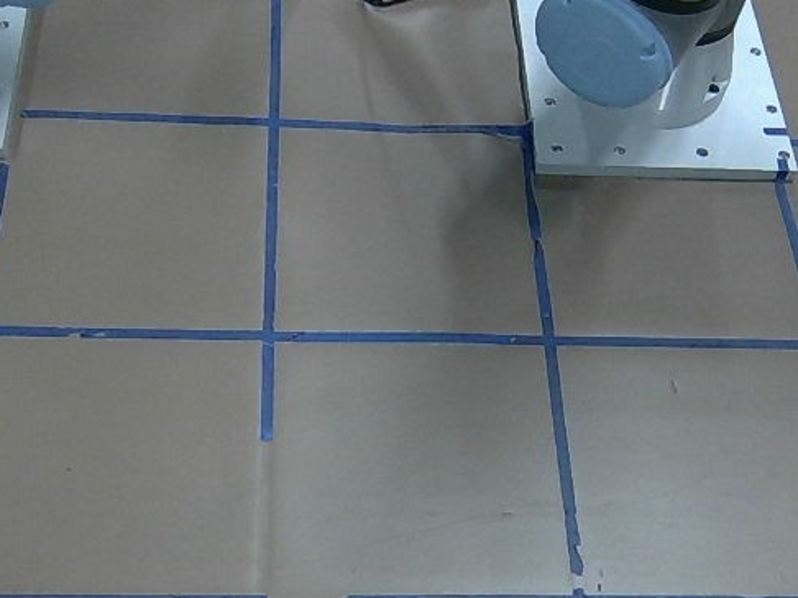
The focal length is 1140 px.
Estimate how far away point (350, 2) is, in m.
1.17
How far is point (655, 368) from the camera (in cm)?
97.2
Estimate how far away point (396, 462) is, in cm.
91.1
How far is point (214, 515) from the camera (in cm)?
88.4
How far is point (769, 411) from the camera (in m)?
0.95
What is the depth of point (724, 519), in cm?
90.4
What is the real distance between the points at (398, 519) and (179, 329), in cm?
25.1
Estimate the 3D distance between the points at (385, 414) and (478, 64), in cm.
42.1
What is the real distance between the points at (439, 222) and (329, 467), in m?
0.27
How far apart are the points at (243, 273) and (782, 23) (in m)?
0.65
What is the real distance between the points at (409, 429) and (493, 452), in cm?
7.0
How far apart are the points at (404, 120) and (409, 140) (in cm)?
2.3
